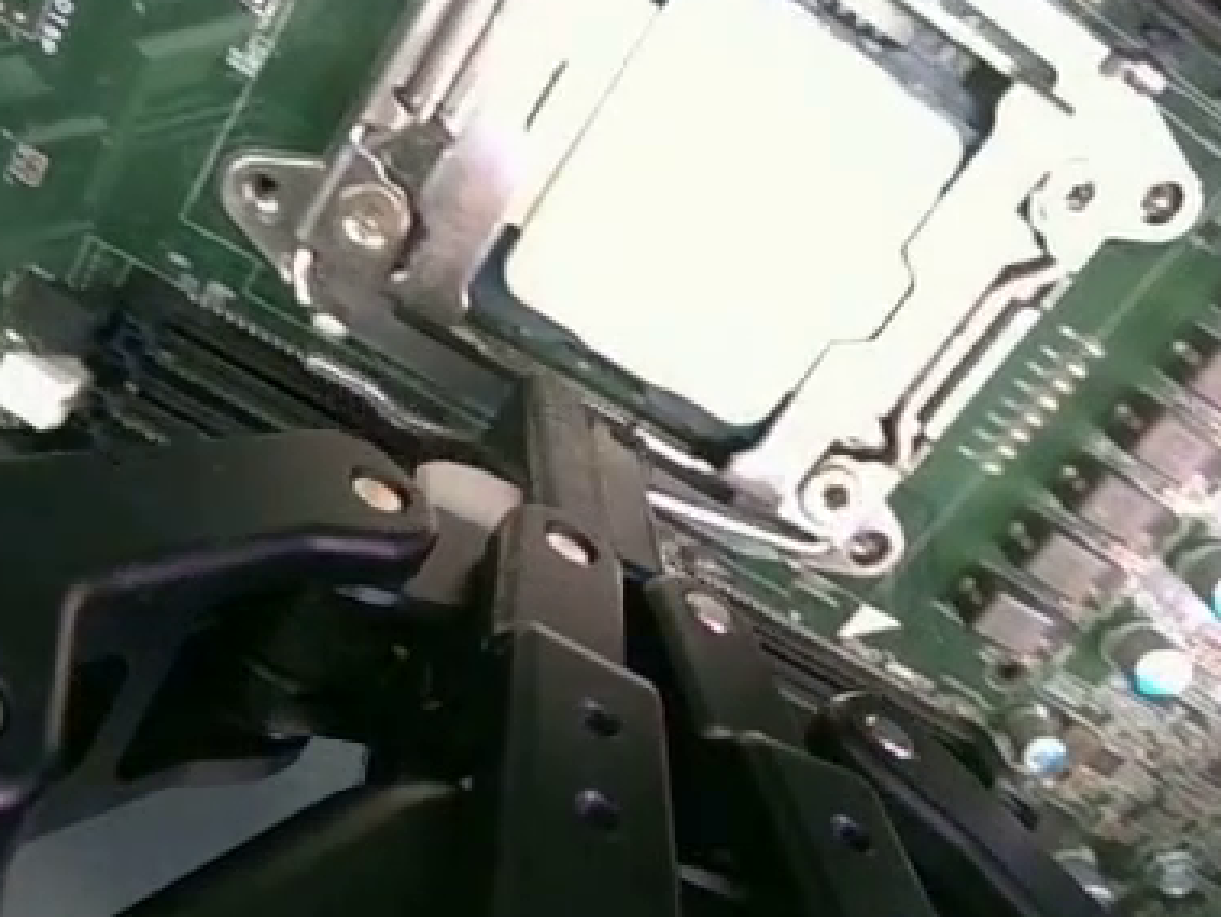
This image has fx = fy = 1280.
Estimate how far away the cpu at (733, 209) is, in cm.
14.5
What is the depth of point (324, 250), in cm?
15.6
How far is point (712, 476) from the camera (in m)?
0.17
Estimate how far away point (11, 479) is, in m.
0.09
